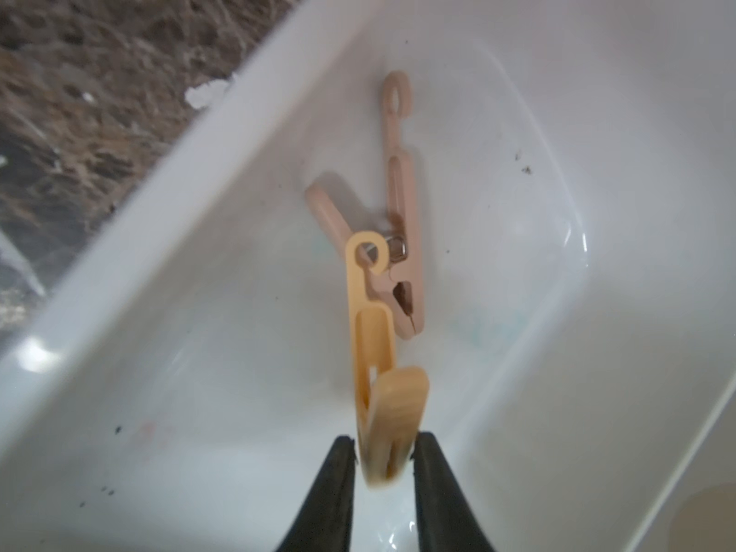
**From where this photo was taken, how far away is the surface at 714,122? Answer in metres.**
0.081 m or so.

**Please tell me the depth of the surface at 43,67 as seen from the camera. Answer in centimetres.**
I'd estimate 7.4 cm.

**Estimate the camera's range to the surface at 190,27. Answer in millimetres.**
Approximately 81 mm.

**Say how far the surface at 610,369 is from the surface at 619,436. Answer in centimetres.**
Best guess: 2.5 cm.

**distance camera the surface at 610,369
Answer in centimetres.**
12.8 cm.

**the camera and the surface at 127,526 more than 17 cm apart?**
no

